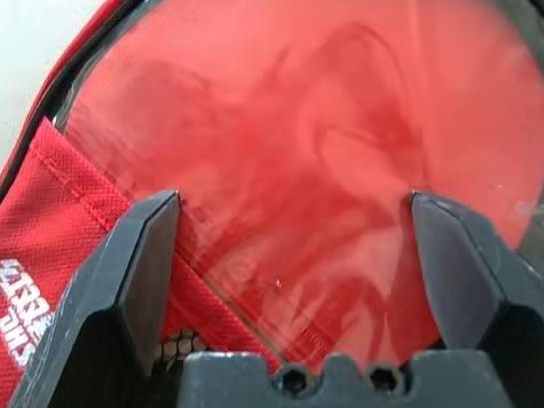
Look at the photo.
**If I'm looking through this camera, how far away is the ping-pong paddle seen at <343, 131>?
Options: 1.6 centimetres | 3.4 centimetres | 14.3 centimetres | 7.0 centimetres**
14.3 centimetres

**If I'm looking through this camera, how far away is point <442, 109>?
Options: 5.7 centimetres | 14.9 centimetres | 9.2 centimetres**
14.9 centimetres

**If I'm looking through this camera, how far away is point <258, 241>?
Options: 26.2 centimetres | 12.9 centimetres**
12.9 centimetres

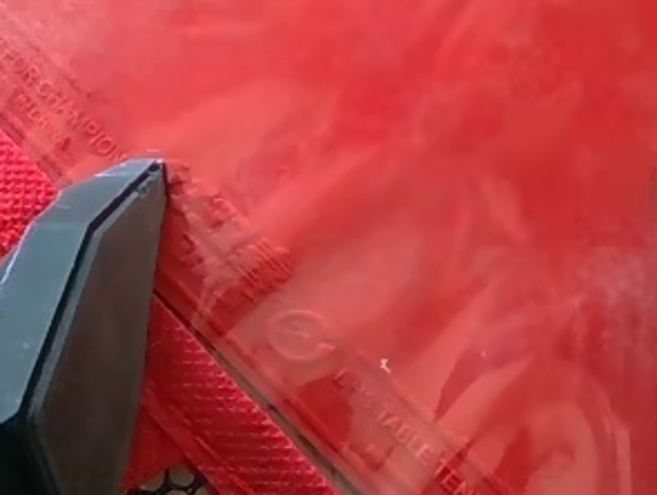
**If I'm looking through this camera, how far away is the ping-pong paddle seen at <493, 81>?
Options: 12.8 centimetres | 7.4 centimetres | 22.2 centimetres**
12.8 centimetres

**If I'm looking through this camera, how far away is point <553, 50>?
Options: 22.0 centimetres | 4.5 centimetres | 7.6 centimetres | 13.0 centimetres**
13.0 centimetres

**If I'm looking through this camera, how far away is point <557, 172>?
Options: 12.5 centimetres | 8.5 centimetres | 27.2 centimetres | 18.5 centimetres**
12.5 centimetres

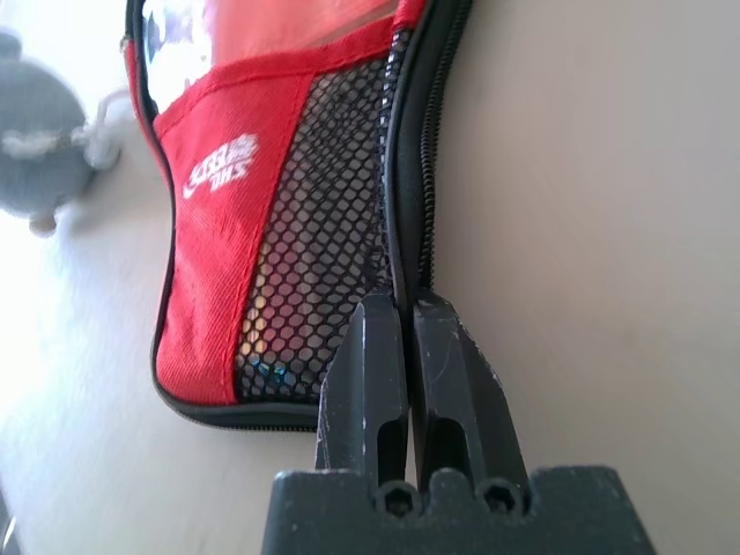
**If I'm looking through this camera, how far away is point <349, 219>?
Options: 26.6 centimetres | 6.5 centimetres | 13.1 centimetres**
13.1 centimetres

**If I'm looking through this camera, how far away is point <198, 306>?
Options: 22.6 centimetres | 9.3 centimetres | 14.5 centimetres | 6.0 centimetres**
14.5 centimetres

**If I'm looking through this camera, how far away is point <306, 45>?
Options: 10.0 centimetres | 16.0 centimetres**
16.0 centimetres

